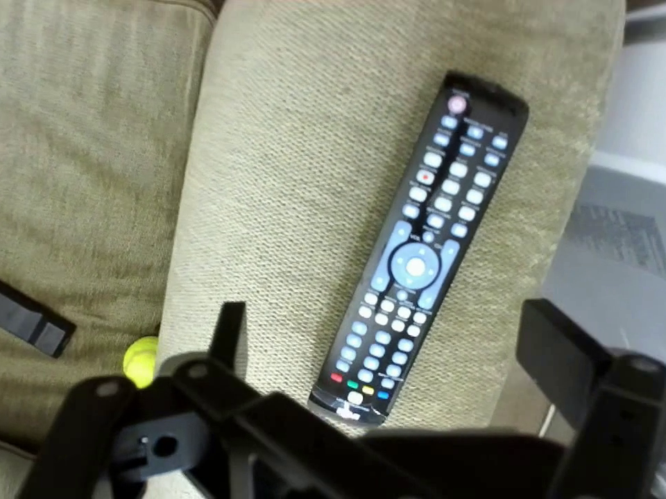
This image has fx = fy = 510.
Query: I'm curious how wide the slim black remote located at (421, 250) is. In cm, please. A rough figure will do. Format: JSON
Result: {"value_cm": 5}
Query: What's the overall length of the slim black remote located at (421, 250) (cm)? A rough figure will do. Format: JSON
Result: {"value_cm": 21}
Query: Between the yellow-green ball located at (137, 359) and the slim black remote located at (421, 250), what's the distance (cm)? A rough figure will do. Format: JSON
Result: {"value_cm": 44}
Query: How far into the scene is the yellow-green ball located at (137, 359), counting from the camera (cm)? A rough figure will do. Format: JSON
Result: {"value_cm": 61}
